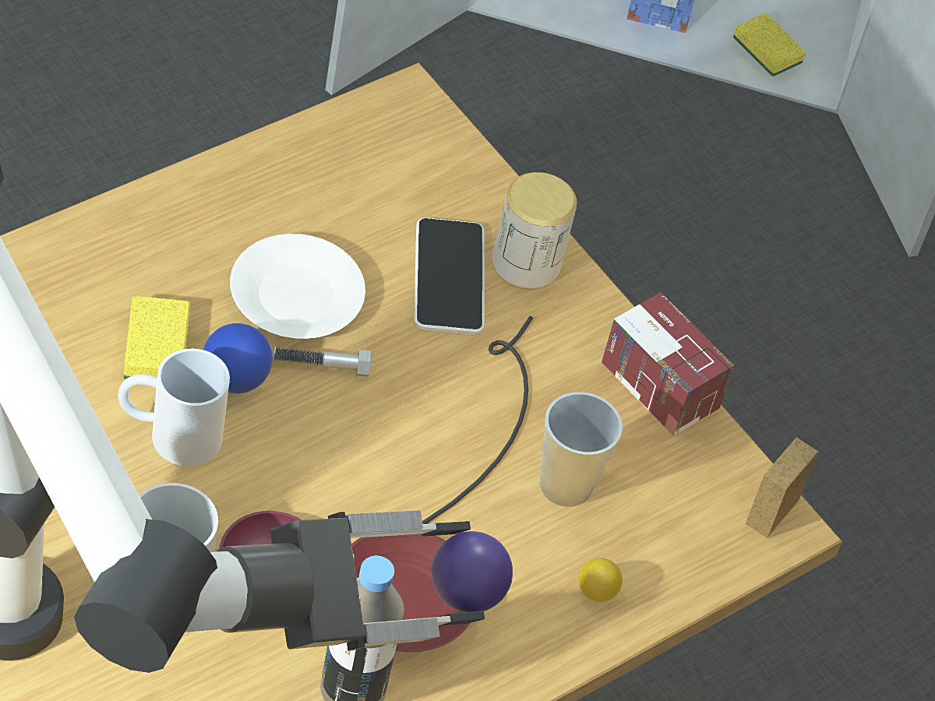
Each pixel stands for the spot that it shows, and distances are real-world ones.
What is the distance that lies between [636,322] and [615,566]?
11.09 inches

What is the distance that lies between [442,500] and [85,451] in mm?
740

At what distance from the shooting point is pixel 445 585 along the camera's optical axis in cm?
225.9

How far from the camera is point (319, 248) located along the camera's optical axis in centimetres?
294.2

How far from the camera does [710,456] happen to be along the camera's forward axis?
286.3 centimetres

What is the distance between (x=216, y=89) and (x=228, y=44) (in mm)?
97

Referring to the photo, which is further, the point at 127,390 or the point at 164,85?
the point at 164,85

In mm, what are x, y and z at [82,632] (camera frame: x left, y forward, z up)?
(285, 2069, -208)

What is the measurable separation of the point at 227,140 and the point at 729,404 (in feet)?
2.757

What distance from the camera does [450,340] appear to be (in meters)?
2.909

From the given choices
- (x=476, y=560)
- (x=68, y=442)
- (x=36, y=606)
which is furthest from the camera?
(x=36, y=606)

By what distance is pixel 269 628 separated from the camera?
2136 mm

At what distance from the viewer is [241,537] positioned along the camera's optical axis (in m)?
2.706

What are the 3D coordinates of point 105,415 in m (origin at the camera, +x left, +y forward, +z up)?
(0.361, 2.788, -0.065)

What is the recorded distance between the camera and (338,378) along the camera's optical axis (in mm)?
2858

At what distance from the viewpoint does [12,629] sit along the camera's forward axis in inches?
101.52
